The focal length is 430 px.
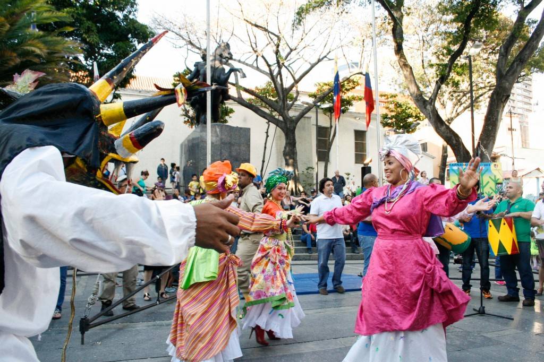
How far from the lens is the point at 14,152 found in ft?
3.93

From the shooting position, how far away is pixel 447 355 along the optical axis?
4.60 m

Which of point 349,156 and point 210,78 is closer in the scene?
point 210,78

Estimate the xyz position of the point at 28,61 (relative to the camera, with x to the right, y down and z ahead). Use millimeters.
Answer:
(-2269, -1118, 4000)

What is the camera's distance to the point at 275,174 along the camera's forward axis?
5.90 metres

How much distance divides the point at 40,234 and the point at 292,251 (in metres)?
4.72

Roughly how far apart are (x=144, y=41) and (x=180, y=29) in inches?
179

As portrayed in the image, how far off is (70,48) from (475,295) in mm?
7569

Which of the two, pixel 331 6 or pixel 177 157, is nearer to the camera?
pixel 331 6

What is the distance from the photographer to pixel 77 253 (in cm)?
115

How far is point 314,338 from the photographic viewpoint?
17.0 feet

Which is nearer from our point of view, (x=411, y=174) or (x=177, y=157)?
(x=411, y=174)

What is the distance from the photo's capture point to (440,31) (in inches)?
687

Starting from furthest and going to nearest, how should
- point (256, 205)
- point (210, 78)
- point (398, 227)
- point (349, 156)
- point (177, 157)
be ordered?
1. point (349, 156)
2. point (177, 157)
3. point (210, 78)
4. point (256, 205)
5. point (398, 227)

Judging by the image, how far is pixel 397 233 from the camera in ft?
11.8

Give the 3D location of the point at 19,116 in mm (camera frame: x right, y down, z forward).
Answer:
(-814, -208, 1380)

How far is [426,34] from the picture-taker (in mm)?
18562

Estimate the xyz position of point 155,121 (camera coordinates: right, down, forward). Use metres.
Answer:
(-0.56, -0.29, 2.06)

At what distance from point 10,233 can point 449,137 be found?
1565 centimetres

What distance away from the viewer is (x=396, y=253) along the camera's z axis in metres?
3.54

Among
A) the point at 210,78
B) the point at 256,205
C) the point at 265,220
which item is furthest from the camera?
the point at 210,78

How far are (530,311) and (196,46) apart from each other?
56.2ft

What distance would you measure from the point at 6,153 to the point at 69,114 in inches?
13.1
